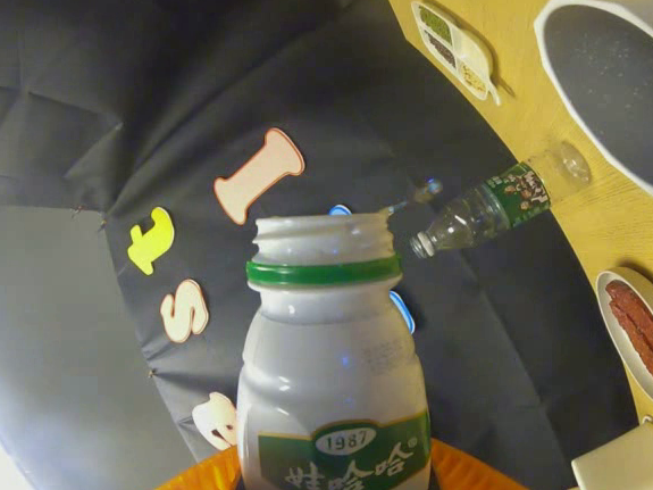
Question: Depth of the green label near (499,202) from the viewer?
Options: 62.0 cm | 31.4 cm
Answer: 31.4 cm

Question: The point at (622,134) to the green label near (499,202), how far?
Options: 41.9 cm | 77.5 cm | 12.3 cm | 22.7 cm
Answer: 22.7 cm

Question: From where this photo was taken, how far away is the point at (158,430)?
Options: 76.8 cm | 111.5 cm
Answer: 111.5 cm

Question: Taking 80 cm as the threshold, is the point at (457,421) beyond it from the camera?
Options: No | Yes
Answer: No

Question: hey which is further back, the point at (320,338) or the point at (544,466)
Options: the point at (544,466) | the point at (320,338)
Answer: the point at (544,466)

Question: Tell which is farther away: the point at (474,384) or the point at (383,362).
Options: the point at (474,384) | the point at (383,362)
Answer: the point at (474,384)

Question: So how far away from us is the point at (622,134) in this picture?
Options: 29.0 cm | 9.4 cm | 13.7 cm | 19.9 cm
Answer: 9.4 cm

